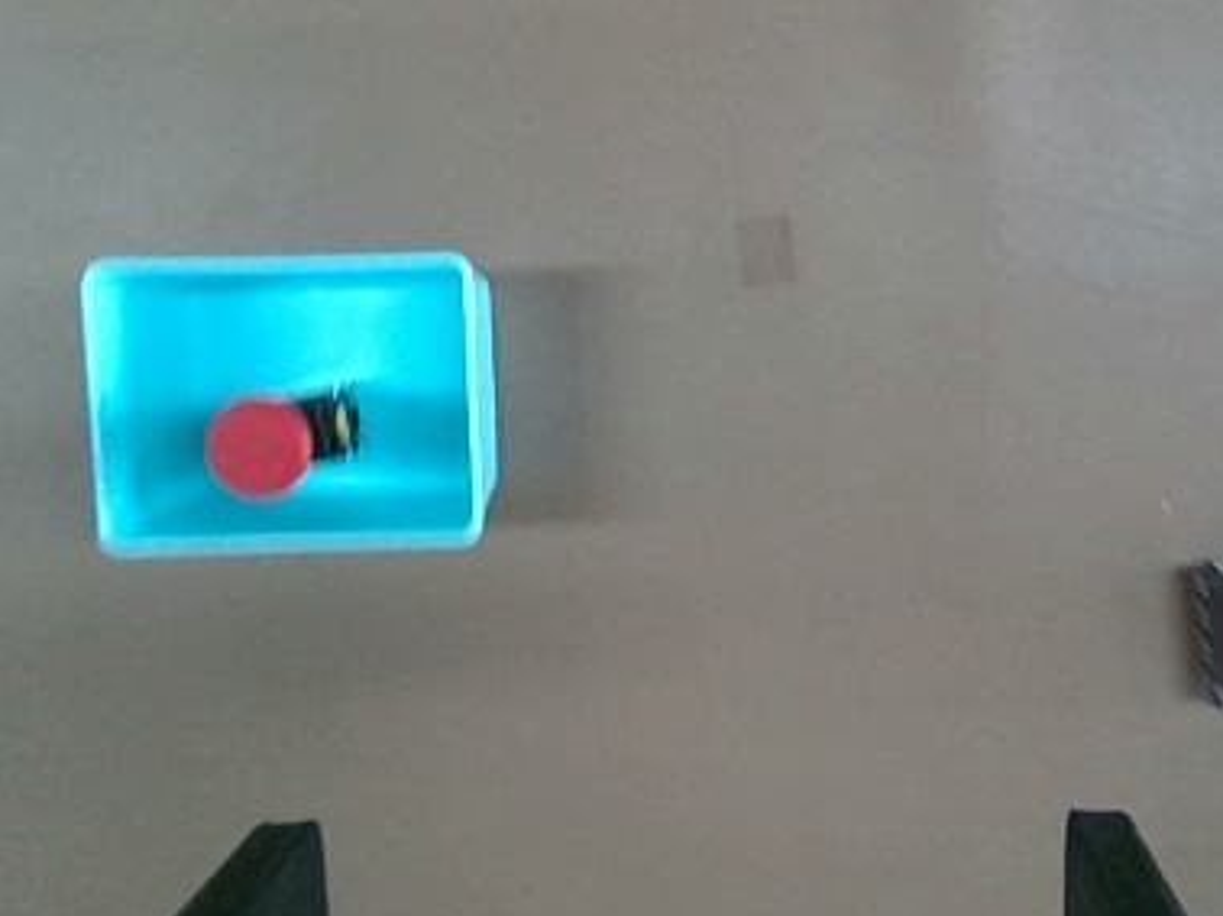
Query: Tell me if the red button would slide into a 8 cm opening without touching the sides. (yes/no)
Result: Yes
Query: Work out how far the red button is from the camera's viewpoint. Use a full sentence.
Result: The camera sees the red button at a depth of 44.8 cm.
